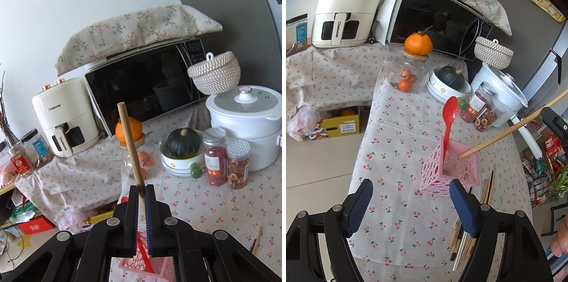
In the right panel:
Which is the closer of the two, the spot at (372, 47) or the orange located at (418, 43)? Tell me briefly. -> Closer: the orange located at (418, 43)
What distance is the spot at (372, 153) from the camera at? Answer in a sentence. -> It's roughly 26.2 cm from the lens.
How far from the camera would you say the spot at (459, 235) is? Tell me briefly. -> About 22.7 cm.
Please tell me the depth of the cherry-print tablecloth located at (394, 156) as seen from the camera. Tell me briefly. -> 27.8 cm from the camera.
At what distance from the camera does the spot at (324, 81) appear? Tell me briefly. -> Around 34.5 cm.
Give me the range from the camera to the spot at (389, 158). Tell me briefly. -> Estimated at 27.1 cm.
